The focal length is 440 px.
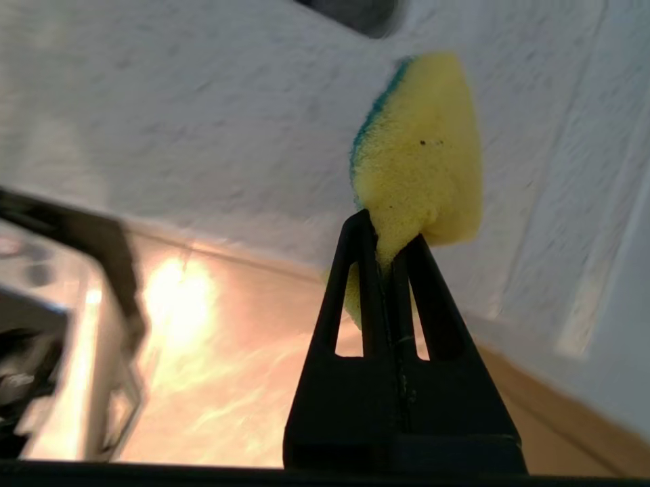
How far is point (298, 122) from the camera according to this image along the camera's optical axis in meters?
0.18

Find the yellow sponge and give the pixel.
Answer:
(420, 156)

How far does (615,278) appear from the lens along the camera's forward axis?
0.19m

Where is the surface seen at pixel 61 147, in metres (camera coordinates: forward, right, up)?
(0.158, -0.094, 0.034)

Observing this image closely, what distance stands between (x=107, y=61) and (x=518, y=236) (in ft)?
0.65

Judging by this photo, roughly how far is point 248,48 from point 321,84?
0.03m

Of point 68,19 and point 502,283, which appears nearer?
point 68,19

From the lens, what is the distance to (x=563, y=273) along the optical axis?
0.640 feet

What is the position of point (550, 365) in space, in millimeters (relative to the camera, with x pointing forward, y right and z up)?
(198, 104, -57)

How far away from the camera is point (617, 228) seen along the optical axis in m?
0.19

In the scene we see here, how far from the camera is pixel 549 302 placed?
0.20 meters

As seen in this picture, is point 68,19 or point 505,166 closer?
point 68,19

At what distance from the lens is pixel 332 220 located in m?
0.20

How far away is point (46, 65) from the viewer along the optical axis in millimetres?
153

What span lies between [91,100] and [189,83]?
35 mm

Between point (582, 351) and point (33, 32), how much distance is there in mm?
252

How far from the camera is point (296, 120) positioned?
0.18m
